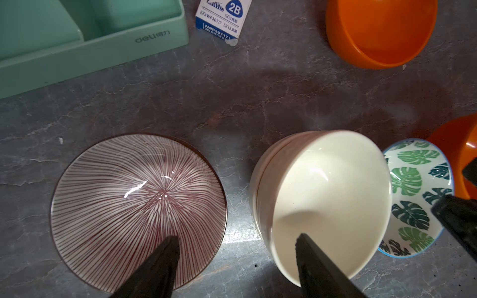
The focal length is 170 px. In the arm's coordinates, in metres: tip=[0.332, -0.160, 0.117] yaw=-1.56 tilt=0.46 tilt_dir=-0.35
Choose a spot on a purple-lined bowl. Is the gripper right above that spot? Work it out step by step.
Purple-lined bowl: pixel (137, 206)
Going straight down, the gripper lands at: (229, 217)
Offset right in the picture ≈ -0.080 m
Offset up in the picture ≈ -0.002 m
Picture right, in the arm's axes = (cos(yaw), sin(yaw)) = (cos(-1.56), sin(-1.56)) = (0.011, -1.000)
Picture up, in the arm's axes = (-sin(yaw), cos(yaw)) = (1.000, 0.011)
Move = offset right * picture right + offset up * picture up = -0.080 * (0.011, -1.000) + (-0.002) * (1.000, 0.011) = (-0.003, 0.080) m
Target = tip + move = (0.332, -0.160) + (-0.003, 0.080) = (0.329, -0.080) m
Length of the move = sqrt((-0.003)^2 + 0.080^2) = 0.080 m
Lined up (within 0.02 m)? 0.080 >= 0.02, so no
